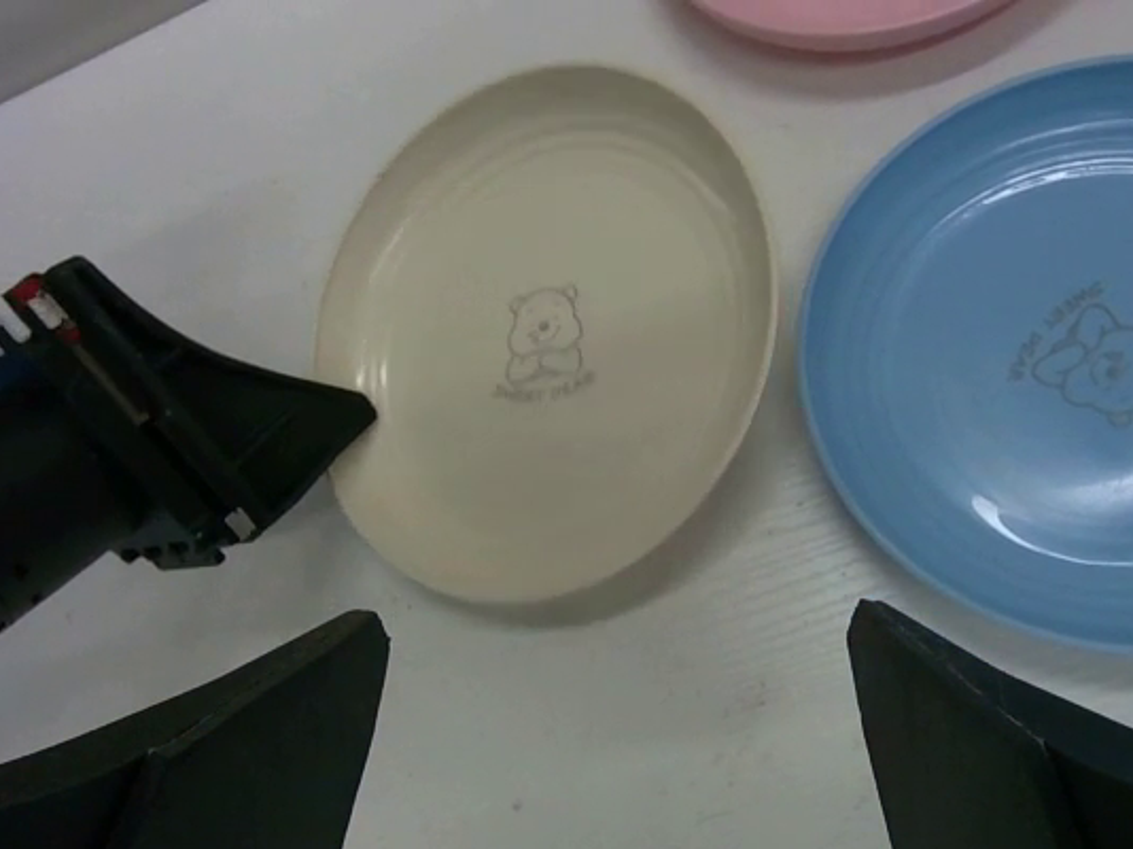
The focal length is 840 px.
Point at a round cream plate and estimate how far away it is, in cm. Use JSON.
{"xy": [548, 308], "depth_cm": 34.2}
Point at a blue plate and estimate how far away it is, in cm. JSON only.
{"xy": [1061, 313], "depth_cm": 28.2}
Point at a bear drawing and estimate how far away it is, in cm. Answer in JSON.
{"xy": [1104, 366], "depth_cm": 27.4}
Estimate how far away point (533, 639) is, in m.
0.308
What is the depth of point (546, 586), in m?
0.304
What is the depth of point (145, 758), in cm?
8.2
